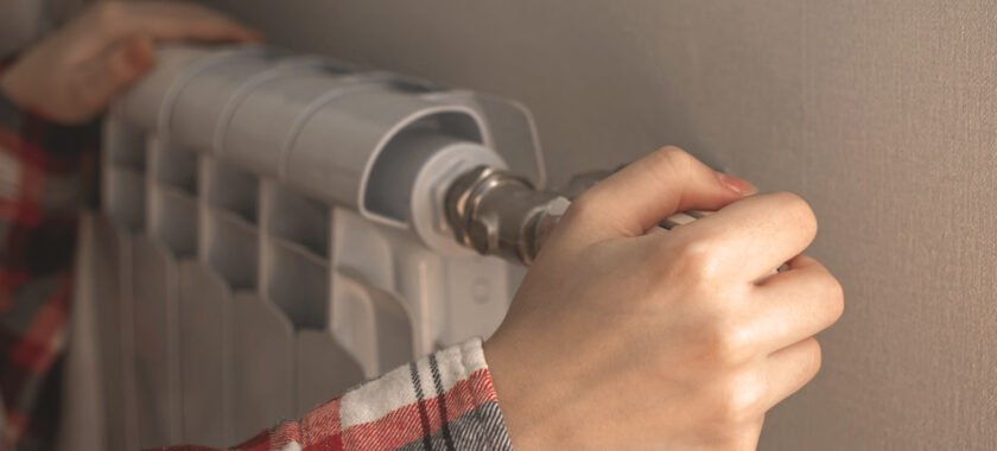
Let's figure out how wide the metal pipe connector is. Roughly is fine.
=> 3 centimeters
